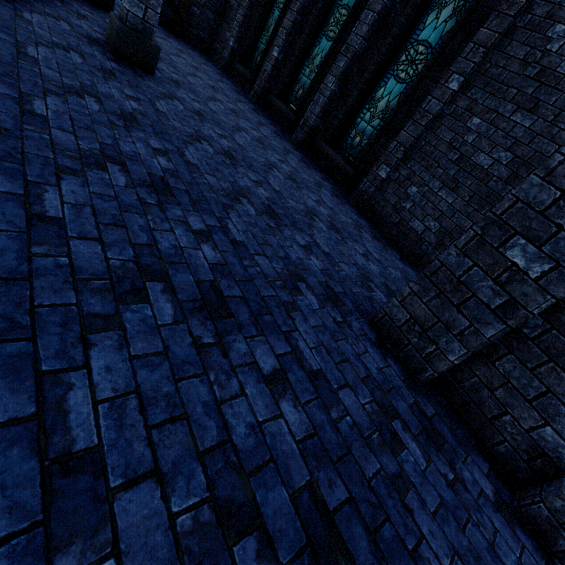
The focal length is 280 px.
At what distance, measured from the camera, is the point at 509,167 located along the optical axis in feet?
16.0

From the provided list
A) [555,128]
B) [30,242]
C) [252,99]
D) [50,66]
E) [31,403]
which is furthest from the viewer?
[252,99]

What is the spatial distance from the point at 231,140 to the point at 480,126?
4.59 metres

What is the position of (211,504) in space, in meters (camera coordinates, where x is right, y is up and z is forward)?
(-0.31, -0.98, 1.24)

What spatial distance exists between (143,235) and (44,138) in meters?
1.26

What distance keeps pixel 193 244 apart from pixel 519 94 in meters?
6.05

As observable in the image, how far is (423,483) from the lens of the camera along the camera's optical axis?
197 cm

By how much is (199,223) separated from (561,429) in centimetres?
357

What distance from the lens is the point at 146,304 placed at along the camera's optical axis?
1778mm

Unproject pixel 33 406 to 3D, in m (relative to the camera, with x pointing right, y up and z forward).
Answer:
(-1.01, -0.51, 1.15)

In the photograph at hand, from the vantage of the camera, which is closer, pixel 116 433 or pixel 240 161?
pixel 116 433

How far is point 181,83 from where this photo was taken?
6234 mm

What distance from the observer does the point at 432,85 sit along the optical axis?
5.97 metres

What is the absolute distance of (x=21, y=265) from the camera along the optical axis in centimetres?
153

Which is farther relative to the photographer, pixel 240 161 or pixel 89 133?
pixel 240 161

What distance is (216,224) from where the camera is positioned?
9.50ft

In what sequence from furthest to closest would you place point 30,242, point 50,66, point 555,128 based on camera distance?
point 555,128 > point 50,66 > point 30,242

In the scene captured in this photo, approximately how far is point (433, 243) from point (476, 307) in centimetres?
371

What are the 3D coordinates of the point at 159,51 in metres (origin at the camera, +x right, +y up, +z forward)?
(-2.25, 4.22, 5.17)

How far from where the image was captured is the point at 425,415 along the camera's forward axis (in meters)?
2.54

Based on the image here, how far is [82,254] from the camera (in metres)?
1.78

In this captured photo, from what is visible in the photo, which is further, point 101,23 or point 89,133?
point 101,23

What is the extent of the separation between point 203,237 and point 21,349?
5.23ft
